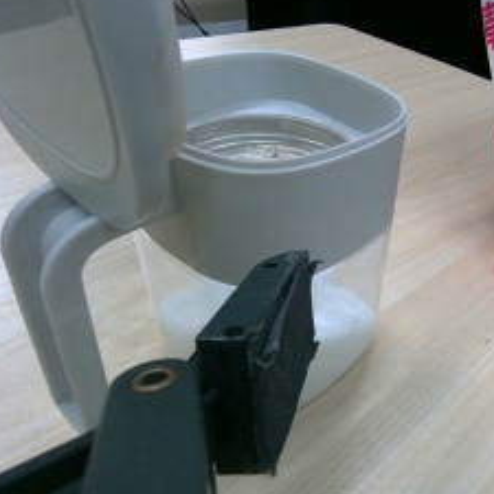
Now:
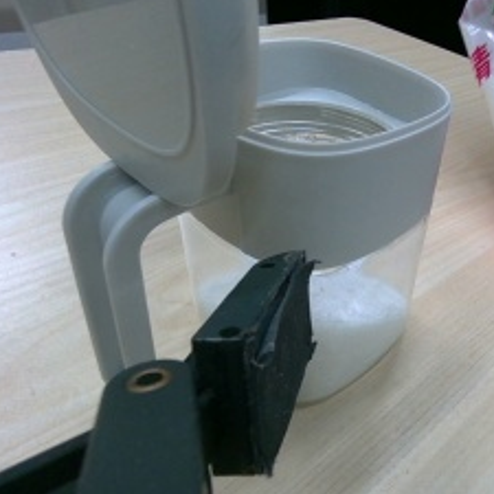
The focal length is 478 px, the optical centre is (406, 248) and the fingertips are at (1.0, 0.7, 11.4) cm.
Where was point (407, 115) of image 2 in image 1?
[365, 126]
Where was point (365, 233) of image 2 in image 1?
[326, 245]
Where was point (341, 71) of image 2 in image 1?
[300, 82]
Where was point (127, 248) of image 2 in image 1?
[68, 271]
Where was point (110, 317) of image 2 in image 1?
[57, 341]
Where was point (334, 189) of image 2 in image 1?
[286, 205]
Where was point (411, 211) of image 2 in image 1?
[372, 223]
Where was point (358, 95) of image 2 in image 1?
[318, 106]
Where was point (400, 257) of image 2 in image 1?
[364, 269]
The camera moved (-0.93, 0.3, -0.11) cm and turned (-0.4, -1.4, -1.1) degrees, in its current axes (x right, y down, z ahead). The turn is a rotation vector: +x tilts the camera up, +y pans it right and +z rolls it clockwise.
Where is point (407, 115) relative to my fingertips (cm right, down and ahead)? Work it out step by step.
Match in image 1: (365, 126)
Lens distortion: small
Without the rotation = (365, 126) rotated by (0.4, 1.4, 1.1) degrees = (379, 122)
Shift in x = 379 − 407 = -28 px
Pixels from centre = 379 − 406 = -27 px
Depth = (focal length × move right − pixels from centre × move ahead) / shift = (478 × (-0.93) − (-27) × (-0.11)) / (-28) = (-444.54 − 2.97) / (-28) = -447.51 / (-28) = 16.0 cm
Right of the camera = (x − centre x) × depth / focal length = (407 − 406) × 16.0 / 478 = 0.0 cm
Down from the camera = (y − centre y) × depth / focal length = (115 − 248) × 16.0 / 478 = -4.5 cm
From the fingertips = (right, down, depth) − fingertips = (0.0, -4.5, 16.0) − (1.0, 0.7, 11.4) = (-1.0, -5.2, 4.6) cm
Would closing now pinch that exact spot? no
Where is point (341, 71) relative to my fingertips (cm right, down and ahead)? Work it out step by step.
Match in image 1: (300, 82)
Lens distortion: small
Without the rotation = (300, 82) rotated by (0.4, 1.4, 1.1) degrees = (315, 77)
Shift in x = 315 − 341 = -26 px
Pixels from centre = 315 − 406 = -91 px
Depth = (focal length × move right − pixels from centre × move ahead) / shift = (478 × (-0.93) − (-91) × (-0.11)) / (-26) = (-444.54 − 10.01) / (-26) = -454.55 / (-26) = 17.5 cm
Right of the camera = (x − centre x) × depth / focal length = (341 − 406) × 17.5 / 478 = -2.4 cm
Down from the camera = (y − centre y) × depth / focal length = (71 − 248) × 17.5 / 478 = -6.5 cm
From the fingertips = (right, down, depth) − fingertips = (-2.4, -6.5, 17.5) − (1.0, 0.7, 11.4) = (-3.4, -7.2, 6.1) cm
Would closing now pinch that exact spot? no
